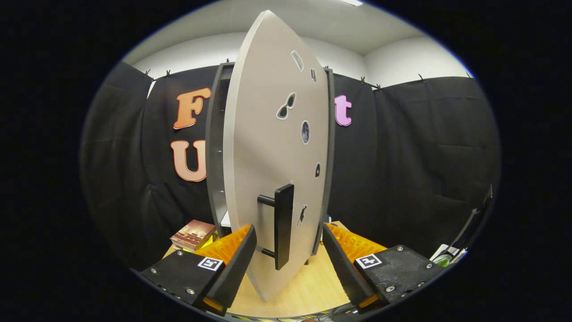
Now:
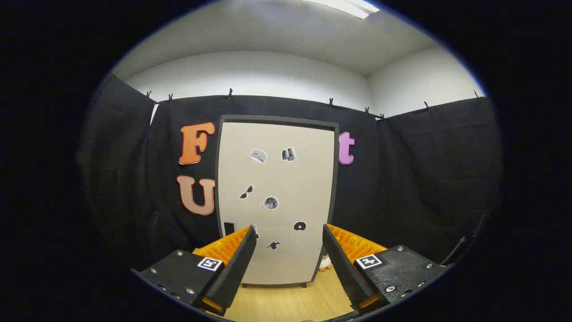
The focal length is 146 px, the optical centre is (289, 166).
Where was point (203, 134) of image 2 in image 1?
[199, 99]
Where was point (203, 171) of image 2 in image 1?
[197, 134]
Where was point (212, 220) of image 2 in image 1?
[204, 186]
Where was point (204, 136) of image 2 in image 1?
[200, 100]
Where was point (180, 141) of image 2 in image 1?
[176, 108]
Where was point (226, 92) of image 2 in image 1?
[223, 62]
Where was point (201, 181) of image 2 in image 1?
[195, 143]
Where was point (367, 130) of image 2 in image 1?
[364, 96]
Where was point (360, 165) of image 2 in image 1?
[358, 128]
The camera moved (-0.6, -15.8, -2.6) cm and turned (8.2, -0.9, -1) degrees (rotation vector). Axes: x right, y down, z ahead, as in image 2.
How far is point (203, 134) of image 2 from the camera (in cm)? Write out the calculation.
Match in image 1: (199, 99)
Lens distortion: too large to triangulate
Estimated depth ≈ 79.1 cm
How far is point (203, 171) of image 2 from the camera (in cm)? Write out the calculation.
Match in image 1: (197, 134)
Lens distortion: too large to triangulate
Estimated depth ≈ 80.4 cm
